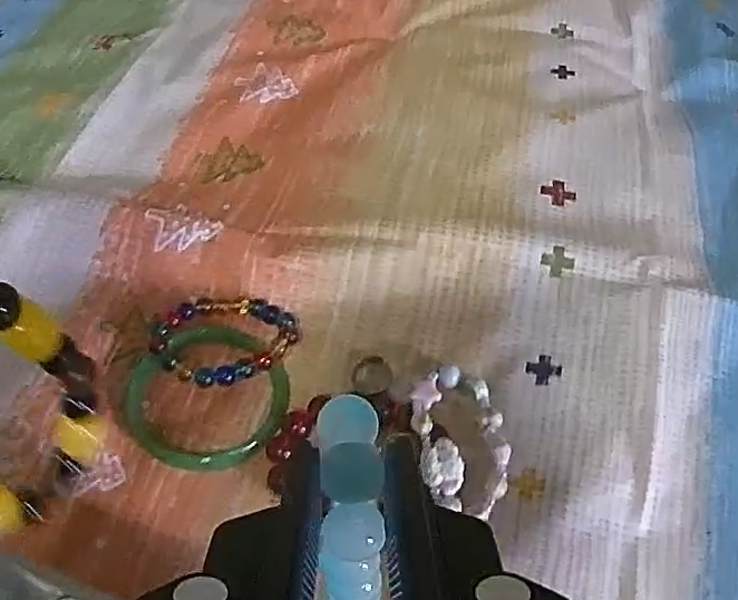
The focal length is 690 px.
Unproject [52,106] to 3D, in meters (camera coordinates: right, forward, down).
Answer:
(-0.216, 0.421, -0.133)

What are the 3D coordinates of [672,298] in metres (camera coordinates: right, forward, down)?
(0.146, 0.308, -0.001)

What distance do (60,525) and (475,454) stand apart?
0.180 metres

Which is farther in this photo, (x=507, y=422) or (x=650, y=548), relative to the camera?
(x=507, y=422)

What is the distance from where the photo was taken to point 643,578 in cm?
24.2

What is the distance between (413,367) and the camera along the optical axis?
30.6cm

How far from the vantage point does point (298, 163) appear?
1.252ft

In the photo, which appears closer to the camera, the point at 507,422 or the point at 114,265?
the point at 507,422

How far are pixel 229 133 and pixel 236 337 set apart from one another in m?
0.148

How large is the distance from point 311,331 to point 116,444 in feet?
0.340

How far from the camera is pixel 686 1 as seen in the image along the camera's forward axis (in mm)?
489

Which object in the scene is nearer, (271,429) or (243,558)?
(243,558)

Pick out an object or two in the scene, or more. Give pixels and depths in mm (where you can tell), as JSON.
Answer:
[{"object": "dark red bead bracelet", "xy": [293, 431]}, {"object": "multicolour bead bracelet", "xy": [224, 340]}, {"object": "green bangle", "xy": [203, 413]}, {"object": "light blue bead bracelet", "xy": [351, 497]}, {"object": "striped cloth", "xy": [586, 128], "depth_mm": 390}, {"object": "white-pink bracelet", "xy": [459, 436]}]

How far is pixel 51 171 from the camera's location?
384 millimetres

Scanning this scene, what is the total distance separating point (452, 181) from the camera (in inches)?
14.48

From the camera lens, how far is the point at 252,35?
457mm

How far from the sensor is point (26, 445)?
276 mm

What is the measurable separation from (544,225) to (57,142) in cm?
30.1
